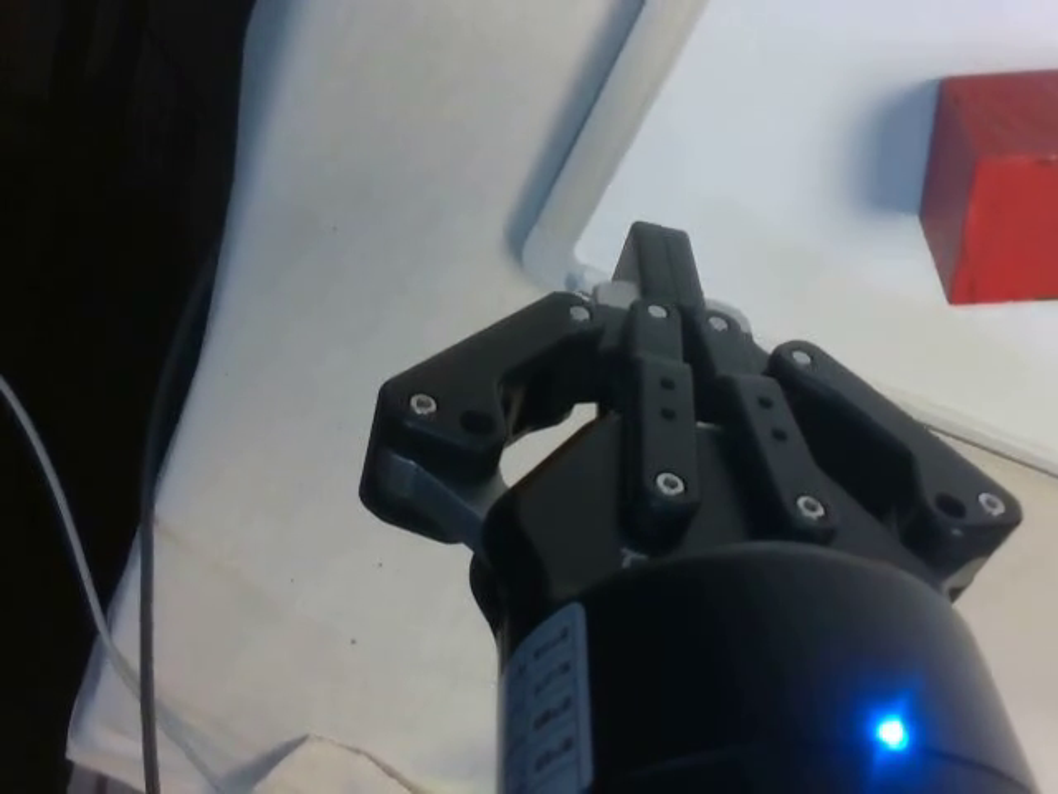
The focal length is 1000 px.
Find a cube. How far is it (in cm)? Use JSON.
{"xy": [996, 189], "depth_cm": 27.5}
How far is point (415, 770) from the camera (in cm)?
64.0
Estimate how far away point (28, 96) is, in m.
1.075
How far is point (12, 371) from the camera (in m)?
1.349
